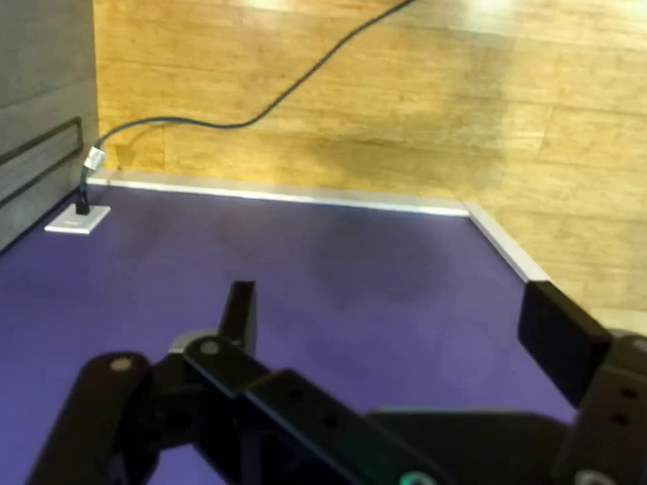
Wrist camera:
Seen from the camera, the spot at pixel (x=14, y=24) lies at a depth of 60 cm.
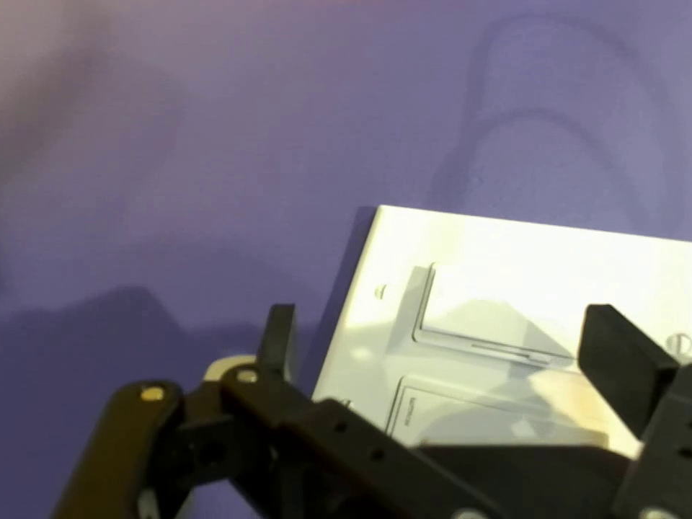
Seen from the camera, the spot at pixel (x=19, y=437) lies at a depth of 19 cm.
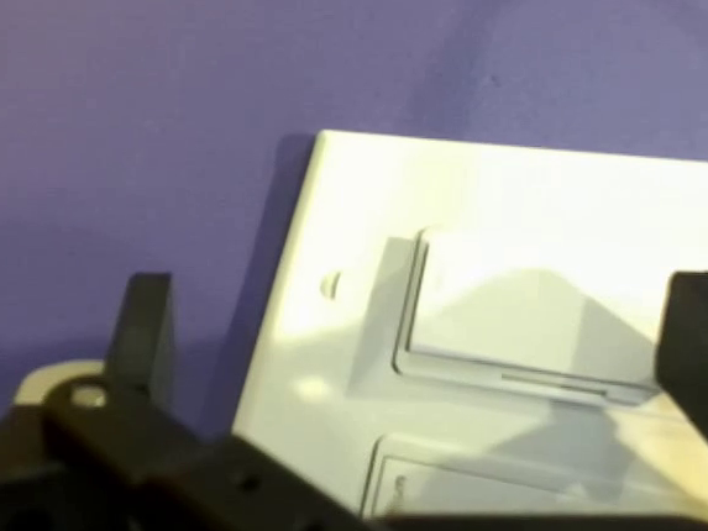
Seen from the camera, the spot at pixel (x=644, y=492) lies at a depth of 17 cm.
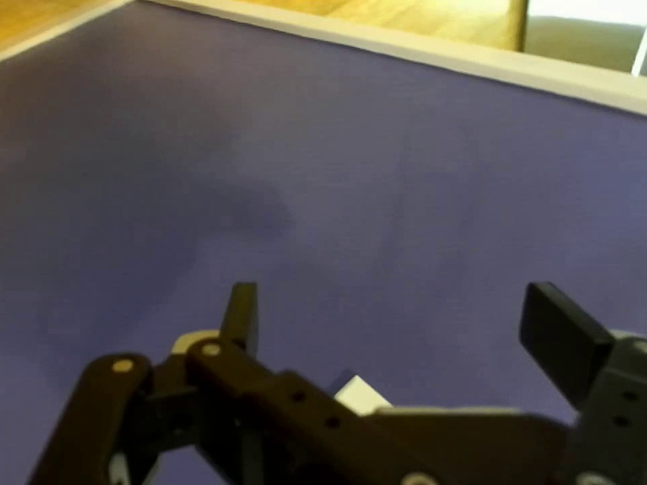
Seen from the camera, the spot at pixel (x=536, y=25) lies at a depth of 252 cm.
